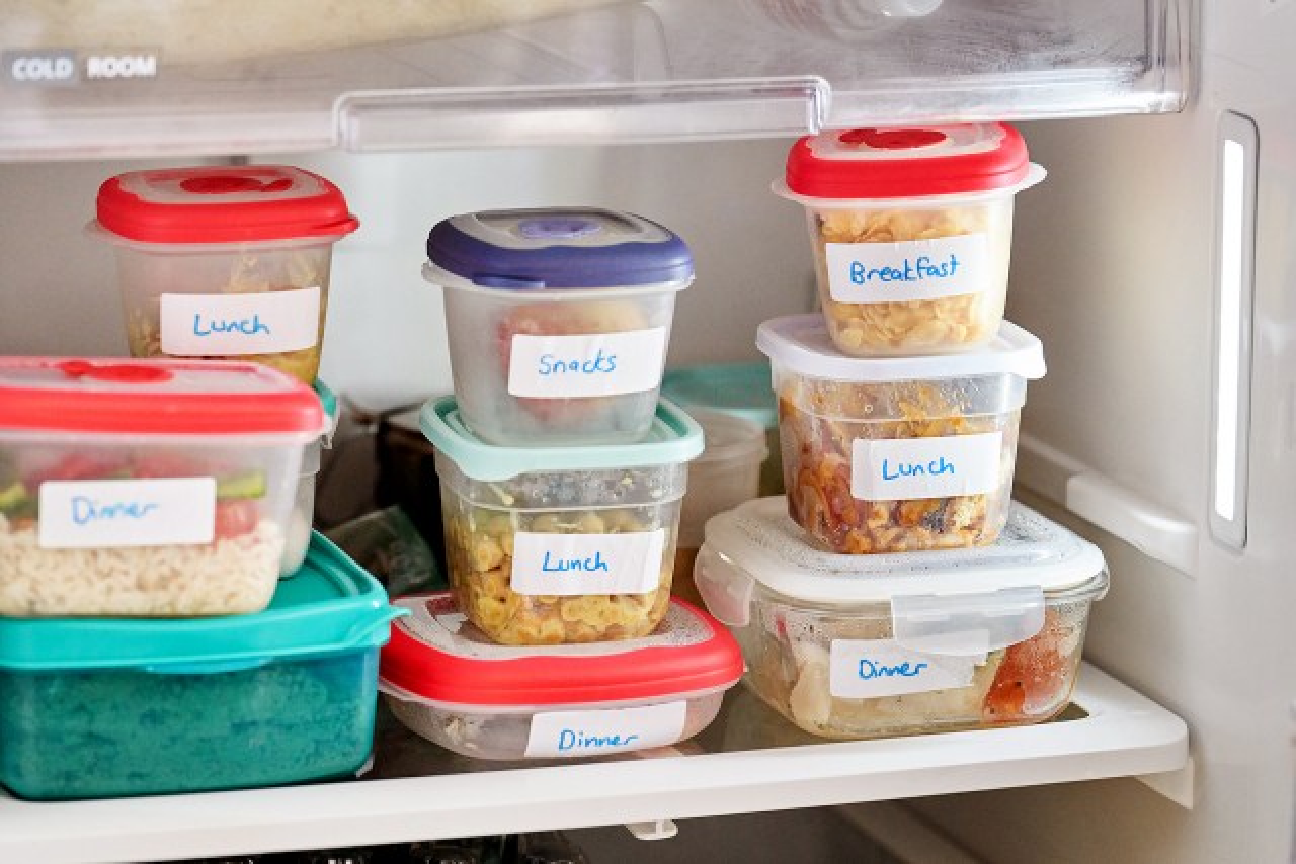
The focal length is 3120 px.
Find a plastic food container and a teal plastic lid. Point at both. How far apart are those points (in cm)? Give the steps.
Plastic food container: pixel (902, 624), depth: about 136.3 cm
Teal plastic lid: pixel (527, 460), depth: about 132.8 cm
Difference across the image: about 17.7 cm
Depth difference = 136.3 - 132.8 = 3.5 cm
Distance = sqrt(difference across the image^2 + depth difference^2) = sqrt(17.7^2 + 3.5^2) = 18.0 cm
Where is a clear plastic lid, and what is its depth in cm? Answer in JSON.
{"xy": [902, 581], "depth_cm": 136.7}
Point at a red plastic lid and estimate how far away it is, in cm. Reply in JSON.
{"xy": [553, 670], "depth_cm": 133.2}
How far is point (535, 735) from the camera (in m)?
1.334
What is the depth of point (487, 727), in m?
1.342
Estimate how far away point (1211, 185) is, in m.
1.355
